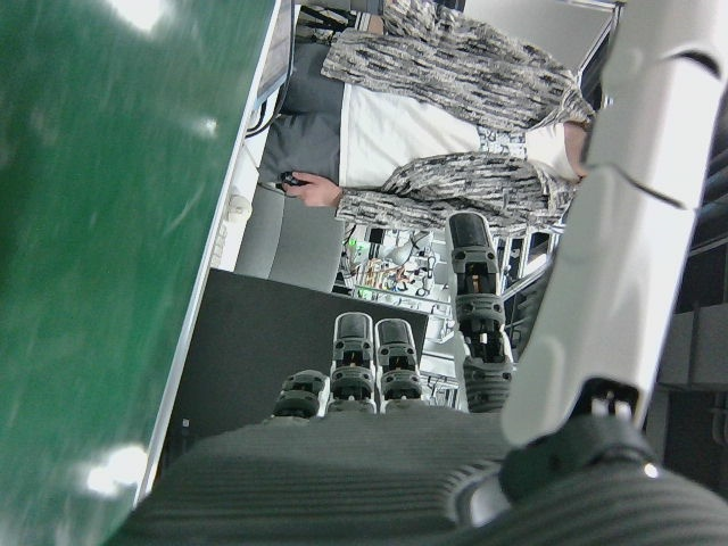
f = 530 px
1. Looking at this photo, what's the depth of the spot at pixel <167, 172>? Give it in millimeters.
around 212 mm
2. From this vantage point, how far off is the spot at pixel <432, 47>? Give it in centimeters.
around 132 cm
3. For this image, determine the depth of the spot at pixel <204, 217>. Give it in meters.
around 0.26 m
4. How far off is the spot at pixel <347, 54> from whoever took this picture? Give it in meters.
around 1.30 m
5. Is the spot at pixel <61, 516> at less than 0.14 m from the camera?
nope
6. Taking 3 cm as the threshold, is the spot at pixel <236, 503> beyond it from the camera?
yep
